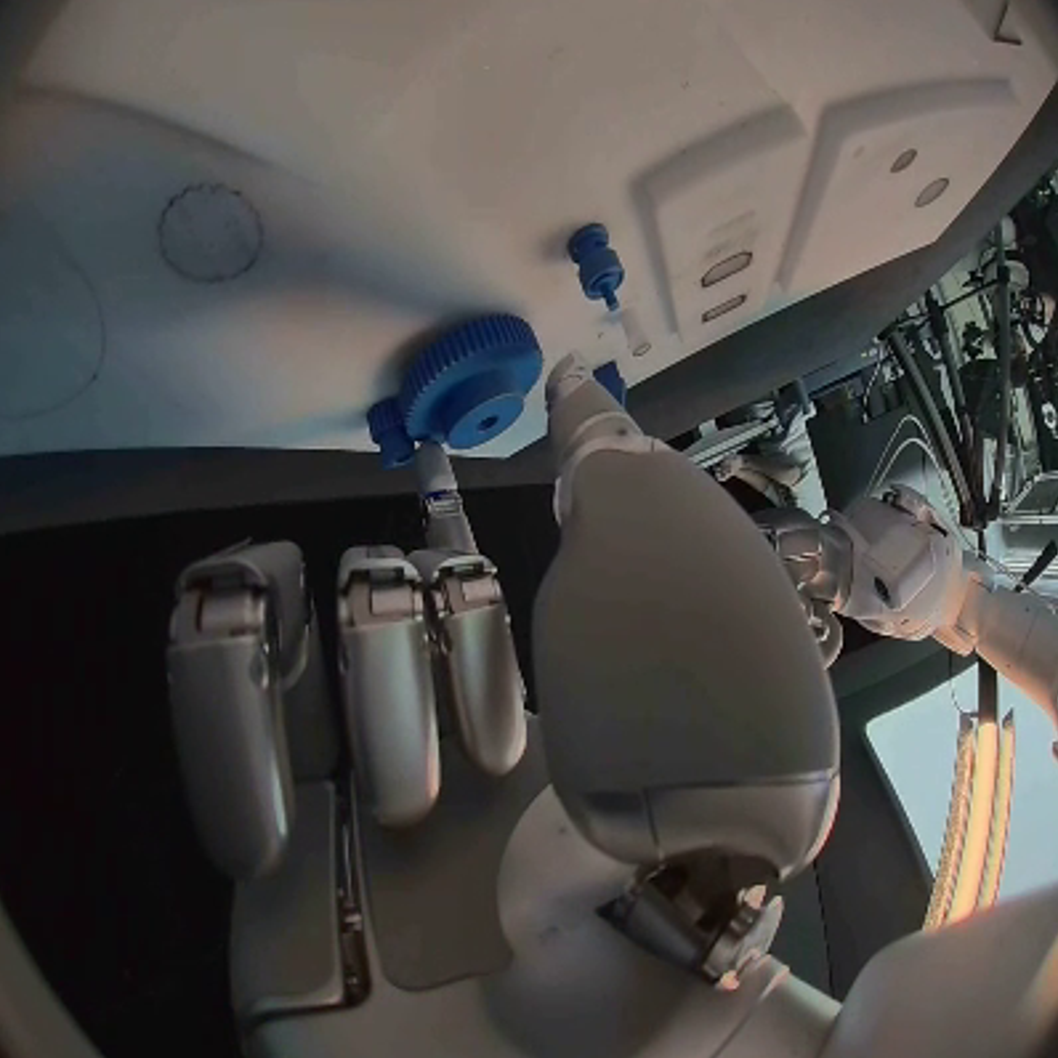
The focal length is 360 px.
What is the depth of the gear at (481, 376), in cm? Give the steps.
Physical size: about 5.5 cm
Edges: (403, 416), (541, 347)
Size in the image = sqrt((541 - 403)^2 + (416 - 347)^2) = 154 px
Depth = focal length * physical size / size in the image = 360 * 5.5 / 154 = 12.9 cm
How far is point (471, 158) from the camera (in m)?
0.062
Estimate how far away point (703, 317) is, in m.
0.158
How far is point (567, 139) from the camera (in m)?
0.064
